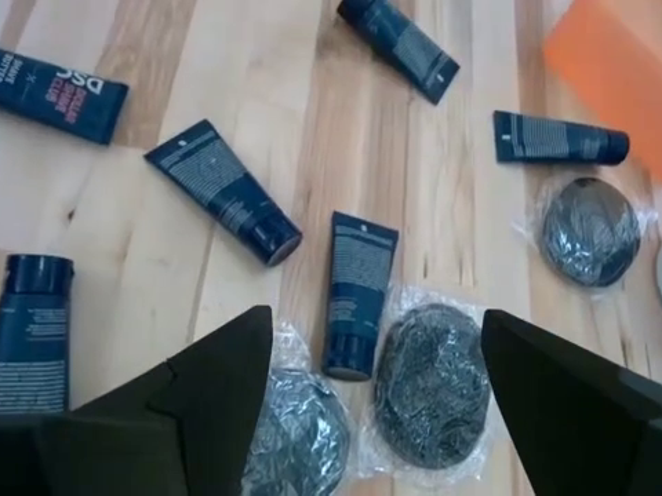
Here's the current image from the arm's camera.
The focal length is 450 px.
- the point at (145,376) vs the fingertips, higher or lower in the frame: Lower
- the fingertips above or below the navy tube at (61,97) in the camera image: Below
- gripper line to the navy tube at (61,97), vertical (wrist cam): Up: 4.9 centimeters
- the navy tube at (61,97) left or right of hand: Left
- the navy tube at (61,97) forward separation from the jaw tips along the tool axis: 17.1 centimeters
